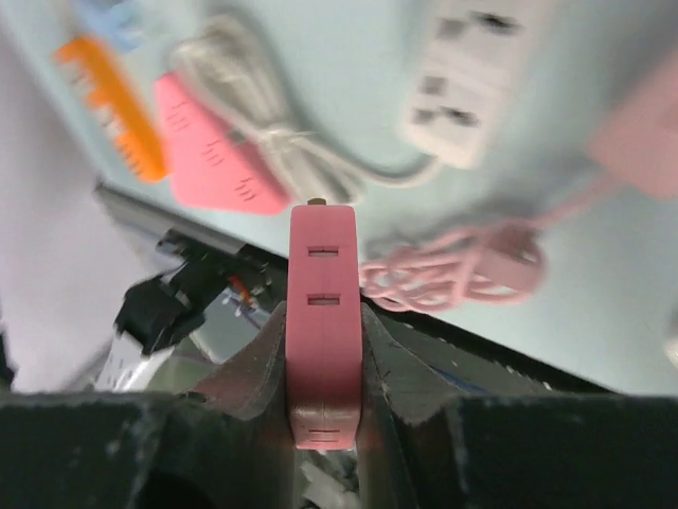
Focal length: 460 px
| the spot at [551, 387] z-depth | 0.39 metres |
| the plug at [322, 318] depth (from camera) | 0.10 metres |
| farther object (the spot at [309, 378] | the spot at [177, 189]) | the spot at [177, 189] |
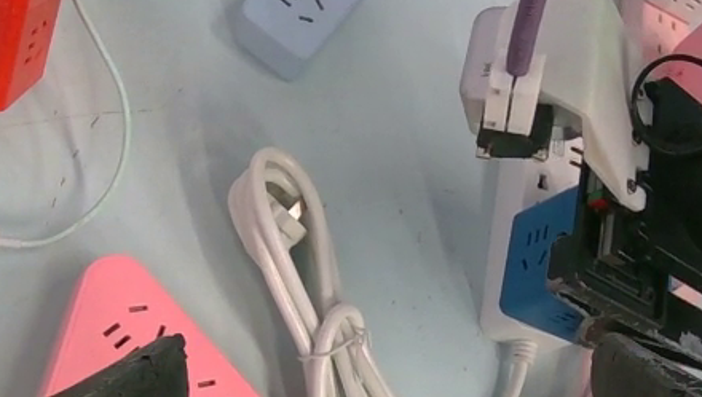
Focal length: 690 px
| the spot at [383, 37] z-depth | 0.43 metres |
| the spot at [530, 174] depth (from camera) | 0.39 metres |
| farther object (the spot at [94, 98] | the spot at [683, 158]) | the spot at [94, 98] |
